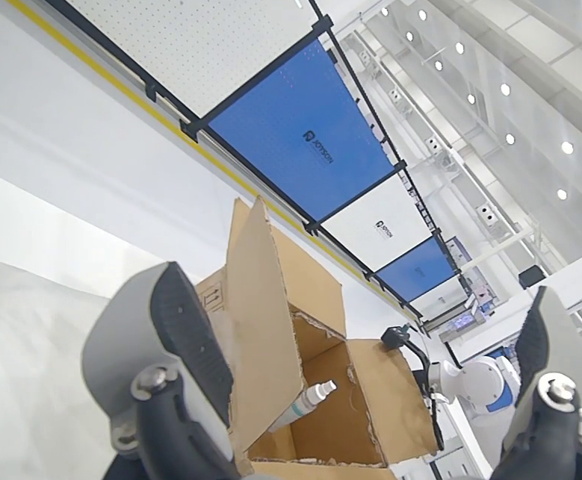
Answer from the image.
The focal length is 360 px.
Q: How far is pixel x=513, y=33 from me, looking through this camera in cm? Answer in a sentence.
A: It's roughly 541 cm from the lens.
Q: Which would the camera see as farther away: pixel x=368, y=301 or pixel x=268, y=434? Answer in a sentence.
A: My answer is pixel x=368, y=301.
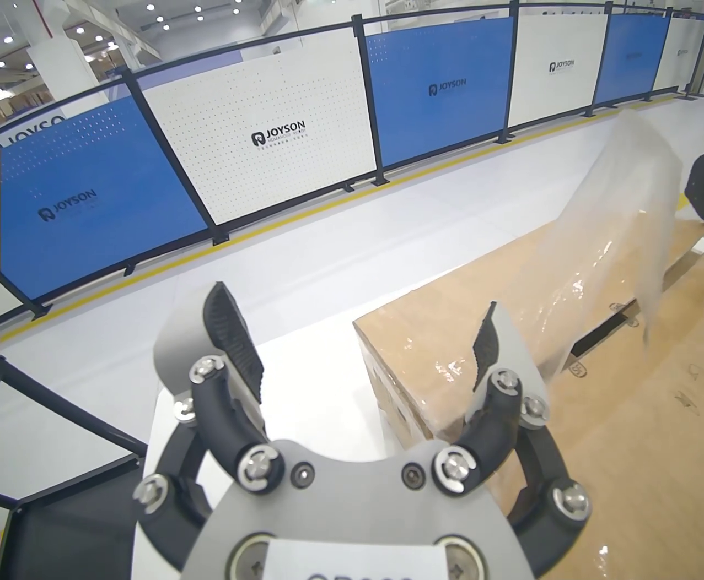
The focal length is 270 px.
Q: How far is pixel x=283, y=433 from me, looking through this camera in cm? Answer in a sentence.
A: It's roughly 33 cm from the lens.
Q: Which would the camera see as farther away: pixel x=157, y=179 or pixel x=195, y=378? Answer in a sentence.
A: My answer is pixel x=157, y=179.
